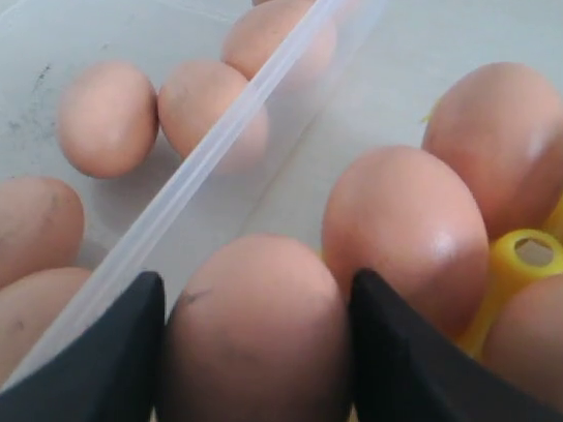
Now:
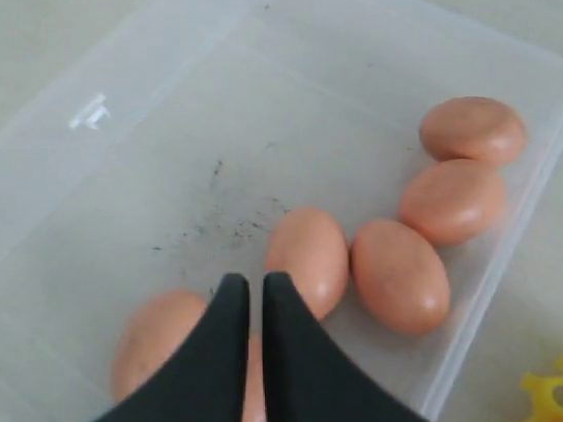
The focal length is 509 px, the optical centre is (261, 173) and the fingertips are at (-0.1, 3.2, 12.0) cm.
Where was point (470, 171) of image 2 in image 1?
[284, 1]
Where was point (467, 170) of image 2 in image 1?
[281, 1]
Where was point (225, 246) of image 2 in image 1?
[38, 136]
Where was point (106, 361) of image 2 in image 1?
out of view
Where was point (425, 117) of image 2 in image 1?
out of view
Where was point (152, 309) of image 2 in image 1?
out of view
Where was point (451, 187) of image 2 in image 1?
[262, 15]
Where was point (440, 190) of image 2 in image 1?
[250, 20]
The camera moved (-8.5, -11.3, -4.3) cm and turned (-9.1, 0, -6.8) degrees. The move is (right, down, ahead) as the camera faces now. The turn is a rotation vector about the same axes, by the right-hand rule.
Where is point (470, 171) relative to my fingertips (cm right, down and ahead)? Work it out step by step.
In image 1: (284, 1)
Lens distortion: small
Without the rotation = (284, 1) rotated by (9.1, 0, 6.8) degrees = (312, -90)
Parallax in y = -90 - 171 = -261 px
Pixels from centre = -90 - 173 = -263 px
Depth = (focal length * move down - pixels from centre * move ahead) / parallax = (509 * (-11.3) - (-263) * (-4.3)) / (-261) = (-5751.7 - 1130.9) / (-261) = -6882.6 / (-261) = 26.4 cm
Right of the camera = (x - centre x) * depth / focal length = (470 - 261) * 26.4 / 509 = 10.8 cm
Down from the camera = (y - centre y) * depth / focal length = (171 - 173) * 26.4 / 509 = -0.1 cm
From the fingertips = (right, down, depth) - fingertips = (10.8, -0.1, 26.4) - (-0.1, 3.2, 12.0) = (10.9, -3.3, 14.4) cm
Would closing now pinch that exact spot? no
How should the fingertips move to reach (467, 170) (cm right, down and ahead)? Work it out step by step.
In image 1: (281, 1)
Lens distortion: small
Without the rotation = (281, 1) rotated by (9.1, 0, 6.8) degrees = (309, -91)
Parallax in y = -91 - 170 = -261 px
Pixels from centre = -91 - 173 = -264 px
Depth = (focal length * move down - pixels from centre * move ahead) / parallax = (509 * (-11.3) - (-264) * (-4.3)) / (-261) = (-5751.7 - 1135.2) / (-261) = -6886.9 / (-261) = 26.4 cm
Right of the camera = (x - centre x) * depth / focal length = (467 - 261) * 26.4 / 509 = 10.7 cm
Down from the camera = (y - centre y) * depth / focal length = (170 - 173) * 26.4 / 509 = -0.2 cm
From the fingertips = (right, down, depth) - fingertips = (10.7, -0.2, 26.4) - (-0.1, 3.2, 12.0) = (10.8, -3.4, 14.4) cm
Would closing now pinch that exact spot? no
